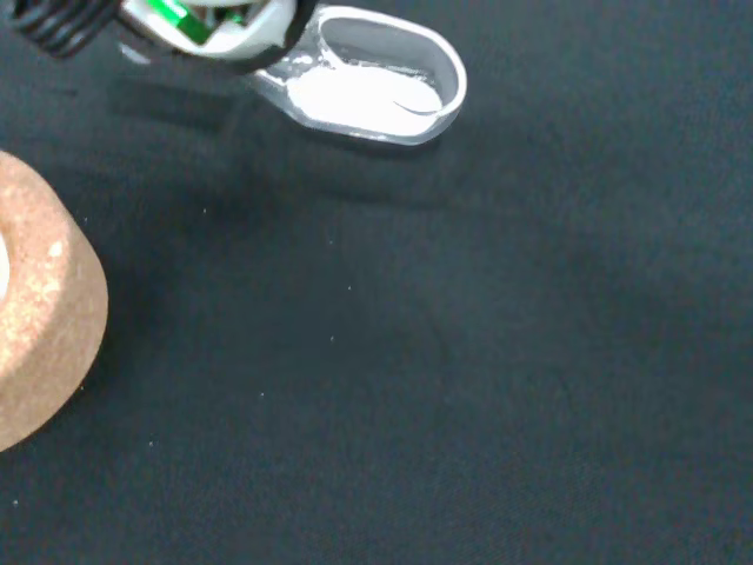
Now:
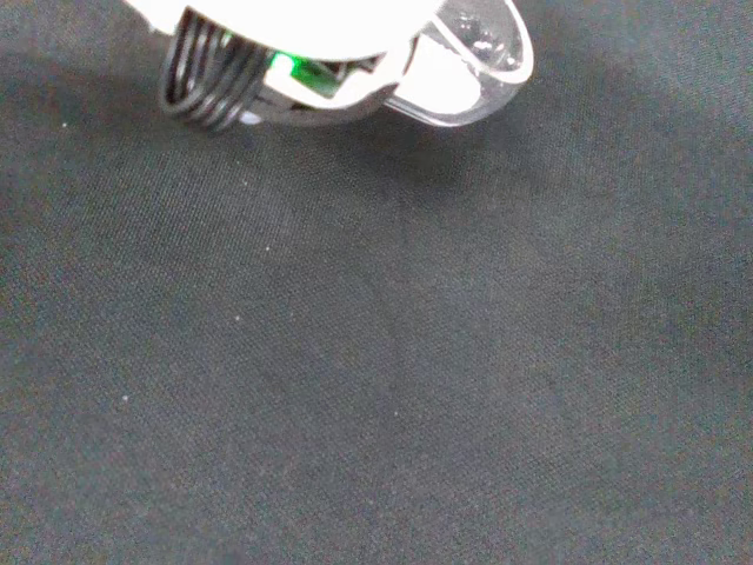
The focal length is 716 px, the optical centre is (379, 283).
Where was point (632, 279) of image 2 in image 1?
[618, 294]
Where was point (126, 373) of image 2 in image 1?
[258, 378]
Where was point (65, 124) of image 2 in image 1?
[203, 208]
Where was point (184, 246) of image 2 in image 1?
[290, 289]
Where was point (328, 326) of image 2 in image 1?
[393, 340]
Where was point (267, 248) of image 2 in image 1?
[347, 287]
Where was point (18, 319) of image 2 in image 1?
[185, 345]
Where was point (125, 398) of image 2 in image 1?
[259, 395]
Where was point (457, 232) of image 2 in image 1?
[483, 267]
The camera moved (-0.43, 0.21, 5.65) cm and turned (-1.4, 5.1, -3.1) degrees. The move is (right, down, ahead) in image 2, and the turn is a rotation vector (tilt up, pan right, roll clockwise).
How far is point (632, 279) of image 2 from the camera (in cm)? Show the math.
In image 1: (618, 294)
Lens distortion: small
Without the rotation = (618, 294) rotated by (1.4, -5.1, 3.1) degrees = (549, 287)
Parallax in x = 549 - 632 = -83 px
Pixels from centre = 549 - 379 = 170 px
Depth = (focal length × move right - pixels from centre × move ahead) / parallax = (716 × (-0.43) - 170 × 5.65) / (-83) = (-307.88 - 960.5) / (-83) = -1268.38 / (-83) = 15.3 cm
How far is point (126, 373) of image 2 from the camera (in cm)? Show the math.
In image 1: (258, 378)
Lens distortion: small
Without the rotation = (258, 378) rotated by (1.4, -5.1, 3.1) degrees = (187, 353)
Parallax in x = 187 - 126 = 61 px
Pixels from centre = 187 - 379 = -192 px
Depth = (focal length × move right - pixels from centre × move ahead) / parallax = (716 × (-0.43) - (-192) × 5.65) / 61 = (-307.88 - (-1084.8)) / 61 = 776.92 / 61 = 12.7 cm
